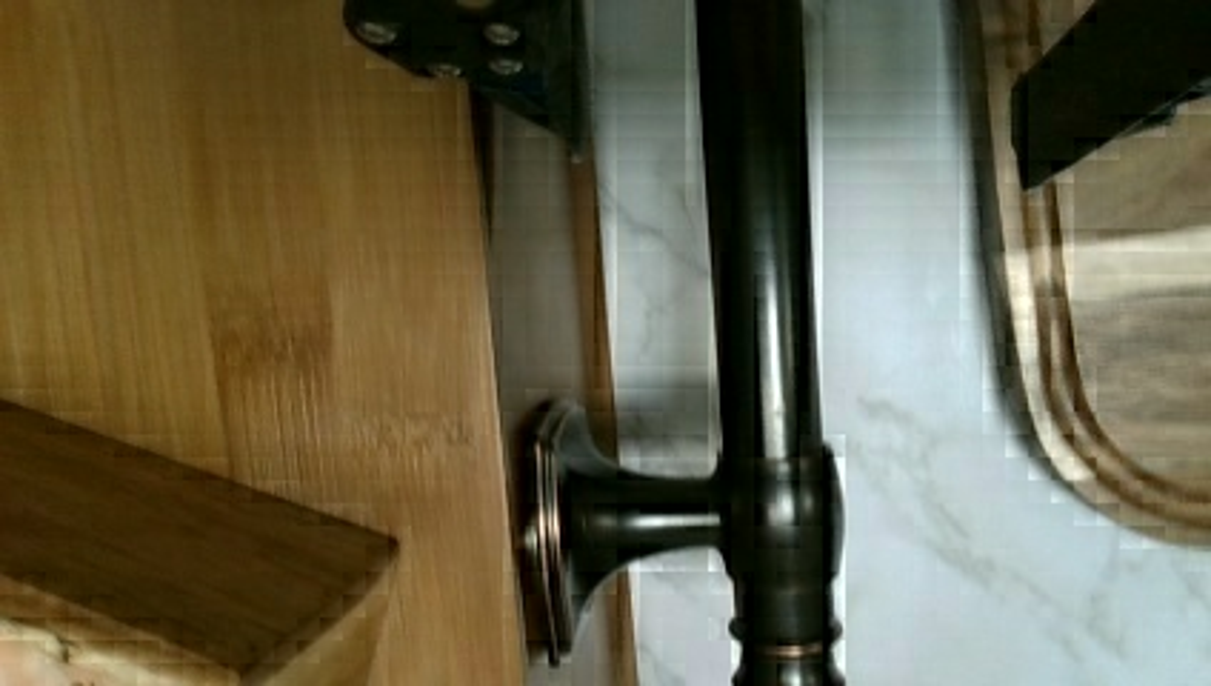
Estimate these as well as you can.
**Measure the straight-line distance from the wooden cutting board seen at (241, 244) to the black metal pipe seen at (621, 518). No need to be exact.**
9 cm

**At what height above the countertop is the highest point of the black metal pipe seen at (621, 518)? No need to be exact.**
9 cm

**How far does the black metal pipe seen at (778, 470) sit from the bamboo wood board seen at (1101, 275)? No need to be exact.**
12 cm

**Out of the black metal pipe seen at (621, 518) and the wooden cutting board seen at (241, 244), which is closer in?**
The wooden cutting board

